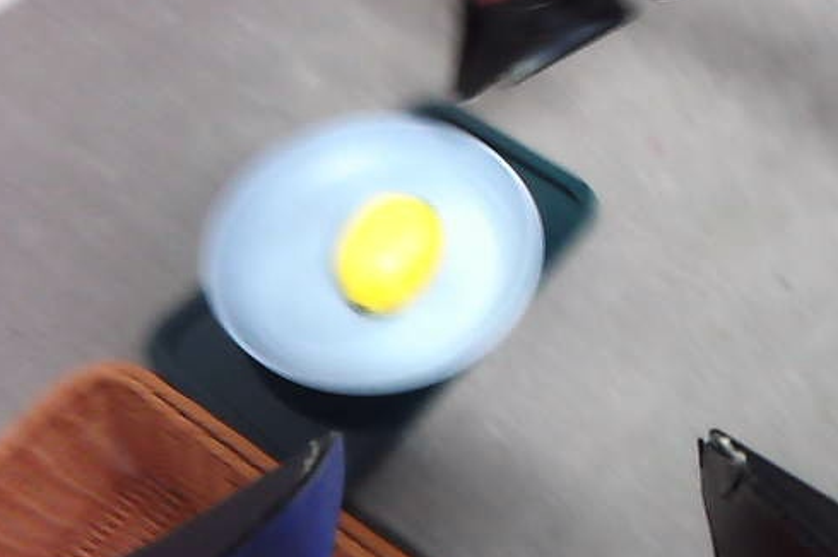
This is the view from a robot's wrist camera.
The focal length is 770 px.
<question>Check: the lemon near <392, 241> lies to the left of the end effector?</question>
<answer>yes</answer>
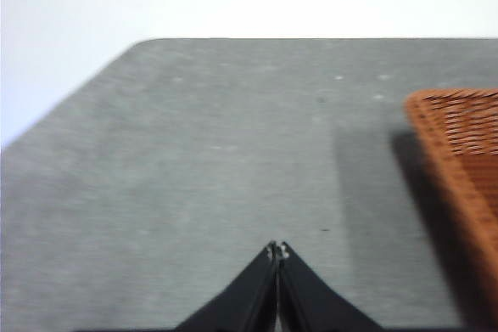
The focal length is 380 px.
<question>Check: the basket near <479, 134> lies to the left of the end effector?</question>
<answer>no</answer>
